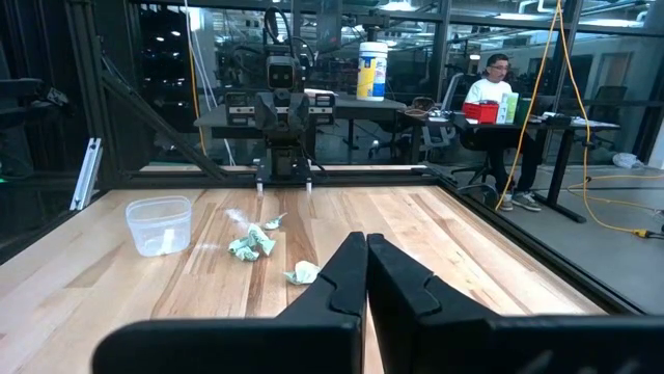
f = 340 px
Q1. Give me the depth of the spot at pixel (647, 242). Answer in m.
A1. 2.386m.

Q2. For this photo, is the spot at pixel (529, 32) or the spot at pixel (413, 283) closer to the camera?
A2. The spot at pixel (413, 283).

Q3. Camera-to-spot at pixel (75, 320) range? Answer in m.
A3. 0.339m.

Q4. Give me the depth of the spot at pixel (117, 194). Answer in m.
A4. 0.679m.

